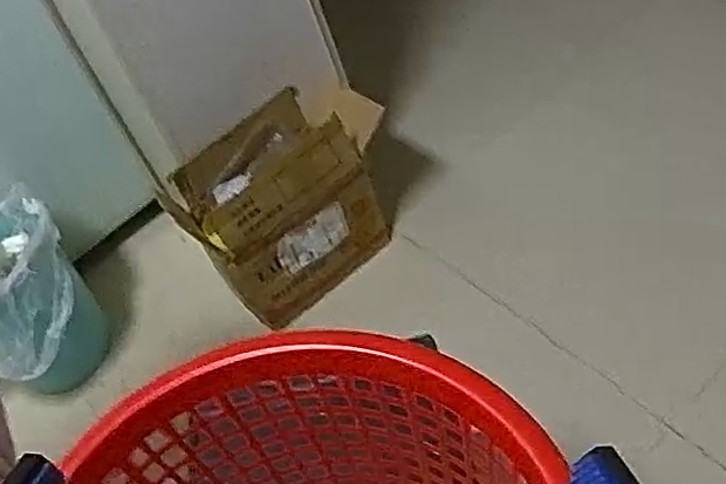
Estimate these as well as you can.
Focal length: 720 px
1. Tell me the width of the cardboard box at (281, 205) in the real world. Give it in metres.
~0.308 m
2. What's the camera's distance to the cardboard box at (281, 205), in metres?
~1.040 m
